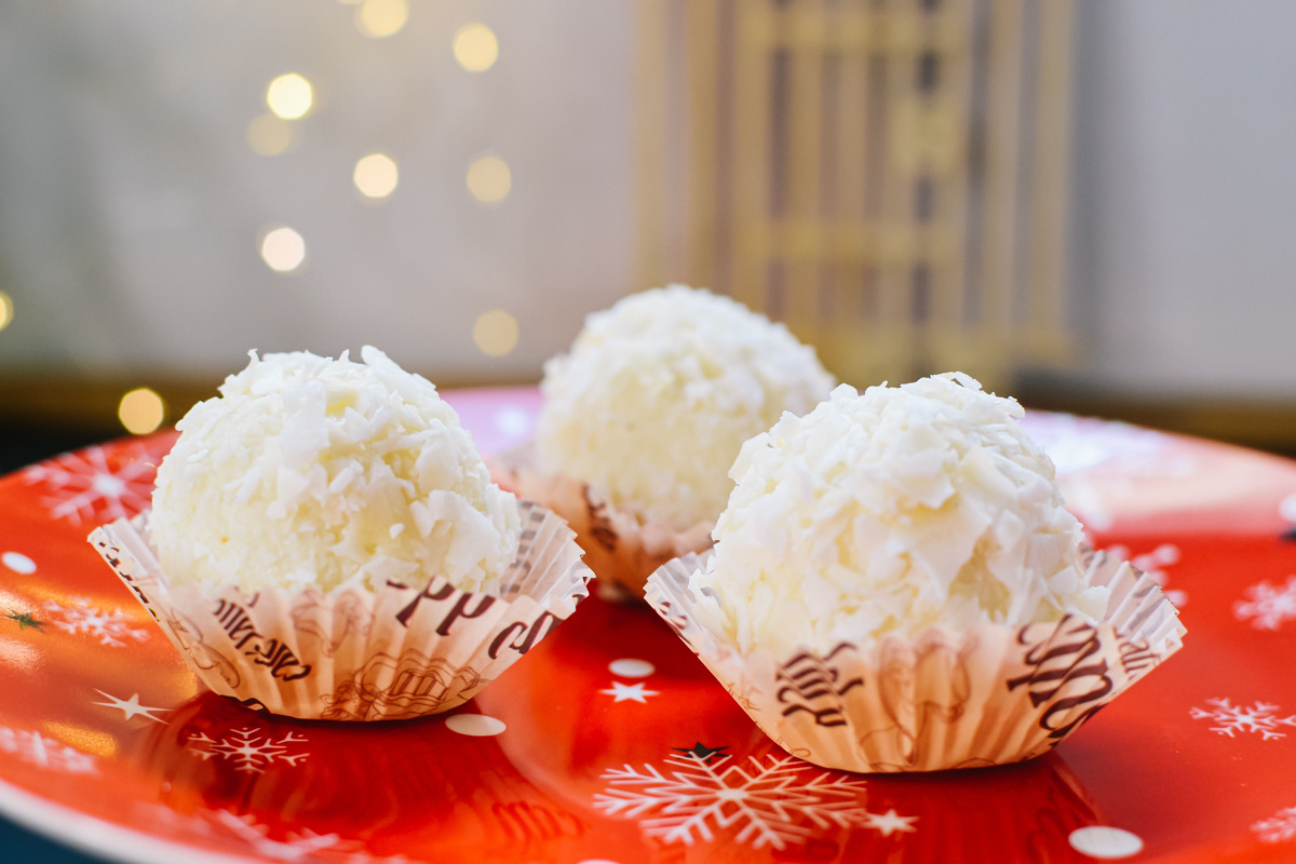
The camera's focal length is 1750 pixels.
Report the depth value at the white coconut truffle @ <893, 524>.
a) 104 mm
b) 438 mm
c) 271 mm
d) 168 mm
=> d
Need the farther of the paper cupcake liner @ <939, 679> and pixel <616, 536> from the camera.
a) pixel <616, 536>
b) the paper cupcake liner @ <939, 679>
=> a
Need depth of pixel <1012, 676> from the camera.
a) 86 mm
b) 45 mm
c) 166 mm
=> c
